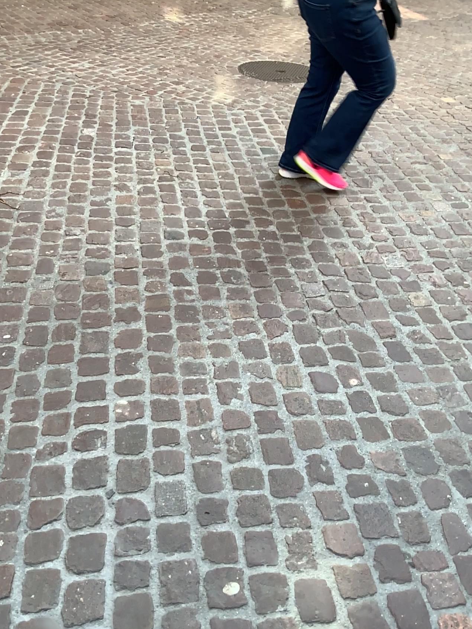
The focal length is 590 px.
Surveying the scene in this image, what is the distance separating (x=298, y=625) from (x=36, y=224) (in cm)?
191

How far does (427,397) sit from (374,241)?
3.16 feet

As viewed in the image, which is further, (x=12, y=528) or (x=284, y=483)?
(x=284, y=483)

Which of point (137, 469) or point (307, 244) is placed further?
point (307, 244)

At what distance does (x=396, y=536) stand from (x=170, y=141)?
257 cm

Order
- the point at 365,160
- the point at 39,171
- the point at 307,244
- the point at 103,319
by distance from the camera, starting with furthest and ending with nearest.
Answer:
the point at 365,160 > the point at 39,171 > the point at 307,244 > the point at 103,319

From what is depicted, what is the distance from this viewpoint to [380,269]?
254 centimetres

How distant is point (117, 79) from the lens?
432cm

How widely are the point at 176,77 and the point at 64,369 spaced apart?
326cm

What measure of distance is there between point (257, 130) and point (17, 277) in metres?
2.01

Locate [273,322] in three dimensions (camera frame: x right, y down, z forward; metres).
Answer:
(0.14, 0.03, 2.21)

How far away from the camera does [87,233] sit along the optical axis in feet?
8.35

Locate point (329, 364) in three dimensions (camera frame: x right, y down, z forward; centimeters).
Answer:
(33, 17, 206)

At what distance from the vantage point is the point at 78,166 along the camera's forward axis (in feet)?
9.95

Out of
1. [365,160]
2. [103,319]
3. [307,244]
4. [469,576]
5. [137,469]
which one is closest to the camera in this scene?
[469,576]

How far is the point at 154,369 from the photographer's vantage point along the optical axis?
1968mm

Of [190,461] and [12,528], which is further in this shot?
[190,461]

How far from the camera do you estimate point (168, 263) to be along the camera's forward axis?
243 centimetres

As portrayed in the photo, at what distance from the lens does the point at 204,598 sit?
1.41 metres

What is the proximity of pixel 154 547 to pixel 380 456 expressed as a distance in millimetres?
711

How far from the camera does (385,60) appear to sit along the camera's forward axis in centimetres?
263

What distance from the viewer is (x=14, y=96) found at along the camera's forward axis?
3835 mm

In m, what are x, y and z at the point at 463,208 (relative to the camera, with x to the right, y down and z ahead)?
(1.18, -0.55, 3.06)
